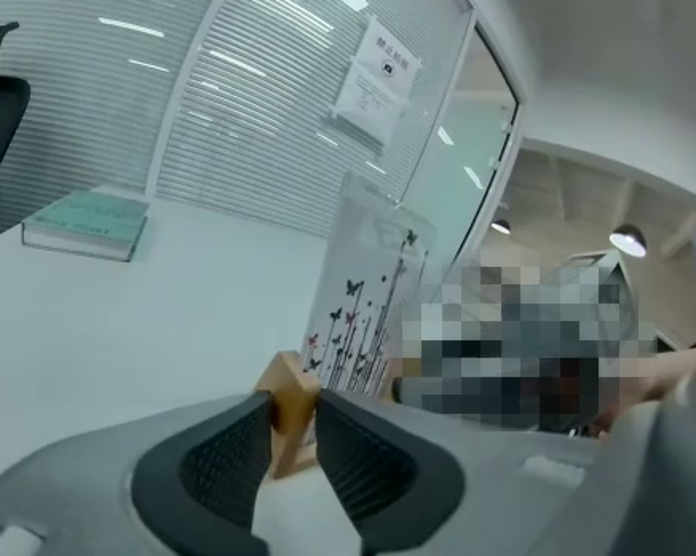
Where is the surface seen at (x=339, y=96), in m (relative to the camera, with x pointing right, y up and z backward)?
(-0.008, 0.712, -0.822)

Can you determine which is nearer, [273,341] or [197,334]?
[197,334]

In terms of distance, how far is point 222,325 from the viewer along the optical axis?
264mm

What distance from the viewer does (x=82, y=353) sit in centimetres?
12.6

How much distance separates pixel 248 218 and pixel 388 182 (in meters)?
0.706

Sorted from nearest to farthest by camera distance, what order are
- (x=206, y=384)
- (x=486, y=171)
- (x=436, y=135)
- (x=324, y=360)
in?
(x=324, y=360)
(x=206, y=384)
(x=436, y=135)
(x=486, y=171)

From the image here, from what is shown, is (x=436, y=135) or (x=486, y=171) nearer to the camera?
(x=436, y=135)

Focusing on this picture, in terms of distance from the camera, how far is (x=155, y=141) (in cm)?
54.6

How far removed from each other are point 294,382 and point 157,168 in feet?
2.756

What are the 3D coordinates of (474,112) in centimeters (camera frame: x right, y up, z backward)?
(90.0, 109.1, -140.4)

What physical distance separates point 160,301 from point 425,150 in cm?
134.3

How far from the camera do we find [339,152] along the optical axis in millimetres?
940

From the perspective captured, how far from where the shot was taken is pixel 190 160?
25.15 inches

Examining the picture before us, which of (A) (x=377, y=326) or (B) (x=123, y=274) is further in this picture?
(B) (x=123, y=274)

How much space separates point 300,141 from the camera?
82.8cm

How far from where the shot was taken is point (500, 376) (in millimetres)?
128

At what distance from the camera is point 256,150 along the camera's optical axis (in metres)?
0.753

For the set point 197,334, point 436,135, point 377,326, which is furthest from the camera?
point 436,135

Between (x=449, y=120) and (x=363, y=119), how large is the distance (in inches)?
27.91

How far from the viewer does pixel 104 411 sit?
0.349 ft

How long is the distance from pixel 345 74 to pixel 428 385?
3.559 ft

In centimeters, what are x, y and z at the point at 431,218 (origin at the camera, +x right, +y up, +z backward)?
(57.0, 39.7, -160.6)

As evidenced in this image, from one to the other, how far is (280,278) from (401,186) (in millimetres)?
982
